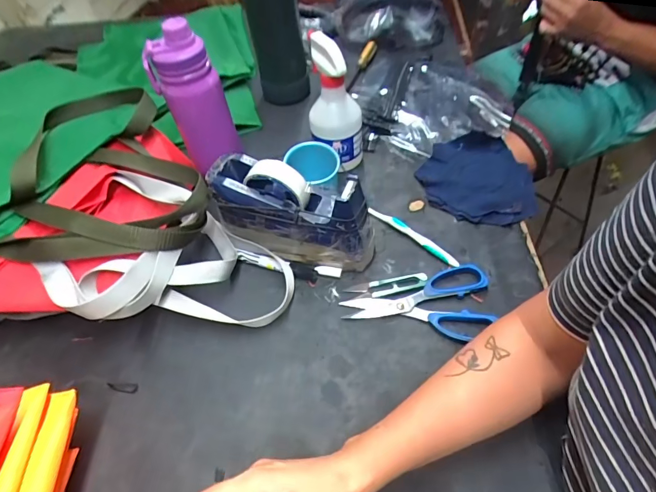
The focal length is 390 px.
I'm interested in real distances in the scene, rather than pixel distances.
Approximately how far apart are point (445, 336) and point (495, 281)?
0.326ft

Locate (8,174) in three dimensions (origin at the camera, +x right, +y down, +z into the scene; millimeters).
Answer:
(-387, -87, 476)

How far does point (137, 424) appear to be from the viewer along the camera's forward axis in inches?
16.21

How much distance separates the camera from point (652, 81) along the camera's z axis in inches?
35.24

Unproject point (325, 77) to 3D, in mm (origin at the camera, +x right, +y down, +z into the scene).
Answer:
(-3, -230, 537)

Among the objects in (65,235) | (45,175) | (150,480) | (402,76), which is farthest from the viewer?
(402,76)

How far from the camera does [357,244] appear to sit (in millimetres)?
475

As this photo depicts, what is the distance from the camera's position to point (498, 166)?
1.936 ft

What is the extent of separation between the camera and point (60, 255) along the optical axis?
1.479 ft

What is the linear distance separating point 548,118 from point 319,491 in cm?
92.2

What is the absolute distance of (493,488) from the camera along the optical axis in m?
0.356

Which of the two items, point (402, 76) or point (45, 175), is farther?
point (402, 76)

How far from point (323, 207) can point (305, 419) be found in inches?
9.28

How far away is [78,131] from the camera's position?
22.71 inches

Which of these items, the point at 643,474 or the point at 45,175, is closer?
the point at 643,474

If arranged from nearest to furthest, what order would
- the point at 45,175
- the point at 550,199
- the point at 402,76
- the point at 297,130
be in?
the point at 45,175 → the point at 402,76 → the point at 297,130 → the point at 550,199

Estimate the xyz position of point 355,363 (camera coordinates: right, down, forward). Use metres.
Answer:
(0.031, 0.130, 0.438)

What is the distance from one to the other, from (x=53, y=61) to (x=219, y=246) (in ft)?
2.708

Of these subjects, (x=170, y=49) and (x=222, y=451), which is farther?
(x=170, y=49)

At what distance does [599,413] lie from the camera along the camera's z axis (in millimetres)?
237

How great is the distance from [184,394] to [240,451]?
90 mm

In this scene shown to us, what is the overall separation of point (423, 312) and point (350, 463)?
0.204 m

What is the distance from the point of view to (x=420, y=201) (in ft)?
1.873
